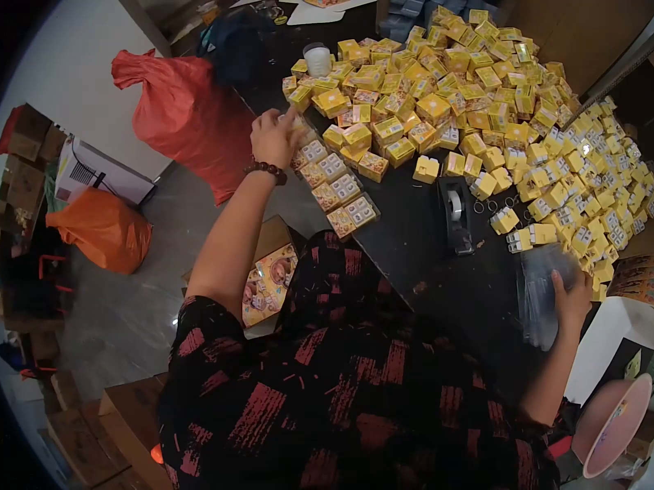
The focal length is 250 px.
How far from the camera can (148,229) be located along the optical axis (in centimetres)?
132.3

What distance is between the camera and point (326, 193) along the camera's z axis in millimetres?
456

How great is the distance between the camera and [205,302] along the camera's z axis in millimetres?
296

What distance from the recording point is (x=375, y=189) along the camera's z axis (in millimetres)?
504

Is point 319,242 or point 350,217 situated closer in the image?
point 350,217

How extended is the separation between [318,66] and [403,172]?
32.7cm

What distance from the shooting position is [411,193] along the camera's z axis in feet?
1.59

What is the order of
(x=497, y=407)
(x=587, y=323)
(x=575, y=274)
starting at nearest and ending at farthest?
(x=497, y=407)
(x=575, y=274)
(x=587, y=323)

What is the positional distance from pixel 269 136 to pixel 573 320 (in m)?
0.62

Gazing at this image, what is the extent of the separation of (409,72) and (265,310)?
3.096 feet

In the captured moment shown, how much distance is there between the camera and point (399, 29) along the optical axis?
19.17 inches

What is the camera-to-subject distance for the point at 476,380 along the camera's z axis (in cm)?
23.1

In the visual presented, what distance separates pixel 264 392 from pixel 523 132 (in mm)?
591

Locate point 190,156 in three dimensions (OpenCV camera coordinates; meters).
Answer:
(-0.558, -0.348, 0.856)

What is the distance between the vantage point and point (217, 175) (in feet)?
3.48

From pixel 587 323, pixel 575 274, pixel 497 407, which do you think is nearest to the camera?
pixel 497 407

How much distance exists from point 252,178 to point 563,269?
60.5 cm

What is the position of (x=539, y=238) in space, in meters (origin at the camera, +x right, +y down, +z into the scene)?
(0.433, -0.013, 0.381)

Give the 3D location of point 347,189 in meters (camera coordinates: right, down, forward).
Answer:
(0.037, -0.104, 0.457)

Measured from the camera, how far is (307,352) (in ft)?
0.86

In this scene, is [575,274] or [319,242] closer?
[575,274]

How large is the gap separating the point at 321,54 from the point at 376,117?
0.22 meters

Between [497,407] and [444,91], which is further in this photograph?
[444,91]
